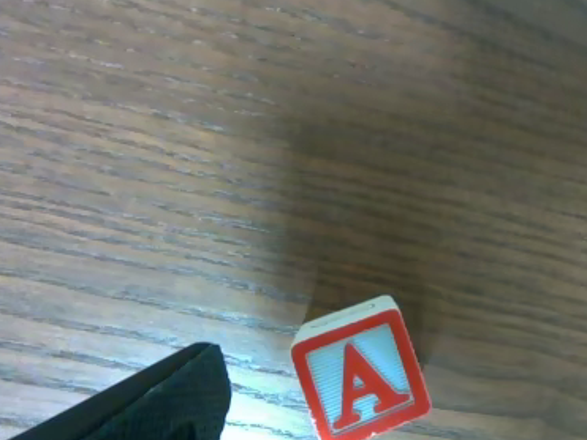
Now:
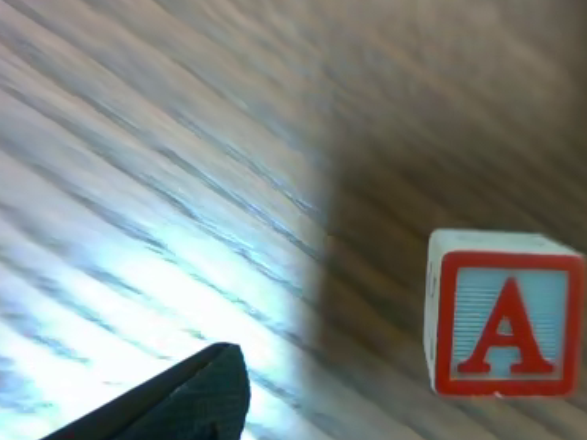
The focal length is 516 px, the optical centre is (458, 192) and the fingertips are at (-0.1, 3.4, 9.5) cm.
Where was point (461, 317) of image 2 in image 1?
[323, 388]
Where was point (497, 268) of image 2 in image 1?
[335, 342]
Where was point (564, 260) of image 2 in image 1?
[383, 316]
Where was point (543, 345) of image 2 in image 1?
[393, 384]
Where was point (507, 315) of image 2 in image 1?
[356, 372]
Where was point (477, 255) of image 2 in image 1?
[315, 339]
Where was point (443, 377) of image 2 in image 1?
[326, 436]
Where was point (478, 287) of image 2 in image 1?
[326, 361]
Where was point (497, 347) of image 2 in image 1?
[359, 398]
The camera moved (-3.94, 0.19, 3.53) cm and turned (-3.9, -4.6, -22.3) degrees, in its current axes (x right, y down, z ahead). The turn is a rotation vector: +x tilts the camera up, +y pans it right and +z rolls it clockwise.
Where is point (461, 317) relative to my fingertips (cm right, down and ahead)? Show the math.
Match in image 1: (323, 388)
Lens distortion: small
Without the rotation = (323, 388) rotated by (3.9, 4.6, 22.3) degrees = (313, 291)
Parallax in x = 313 − 461 = -148 px
Pixels from centre = 313 − 458 = -145 px
Depth = (focal length × move right − pixels from centre × move ahead) ÷ parallax = (516 × (-3.94) − (-145) × 3.53) ÷ (-148) = (-2033.04 − (-511.85)) ÷ (-148) = -1521.19 ÷ (-148) = 10.3 cm
Right of the camera = (x − centre x) × depth ÷ focal length = (461 − 458) × 10.3 ÷ 516 = 0.1 cm
Down from the camera = (y − centre y) × depth ÷ focal length = (317 − 192) × 10.3 ÷ 516 = 2.5 cm
From the fingertips = (right, down, depth) − fingertips = (0.1, 2.5, 10.3) − (-0.1, 3.4, 9.5) = (0.2, -0.9, 0.8) cm
If I closed now, would that point be between the fingertips? maybe
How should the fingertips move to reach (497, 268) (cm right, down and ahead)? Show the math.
Match in image 1: (335, 342)
Lens distortion: small
Without the rotation = (335, 342) rotated by (3.9, 4.6, 22.3) degrees = (339, 255)
Parallax in x = 339 − 497 = -158 px
Pixels from centre = 339 − 458 = -119 px
Depth = (focal length × move right − pixels from centre × move ahead) ÷ parallax = (516 × (-3.94) − (-119) × 3.53) ÷ (-158) = (-2033.04 − (-420.07)) ÷ (-158) = -1612.97 ÷ (-158) = 10.2 cm
Right of the camera = (x − centre x) × depth ÷ focal length = (497 − 458) × 10.2 ÷ 516 = 0.8 cm
Down from the camera = (y − centre y) × depth ÷ focal length = (268 − 192) × 10.2 ÷ 516 = 1.5 cm
From the fingertips = (right, down, depth) − fingertips = (0.8, 1.5, 10.2) − (-0.1, 3.4, 9.5) = (0.9, -1.9, 0.7) cm
If I closed now, would that point be between the fingertips? maybe
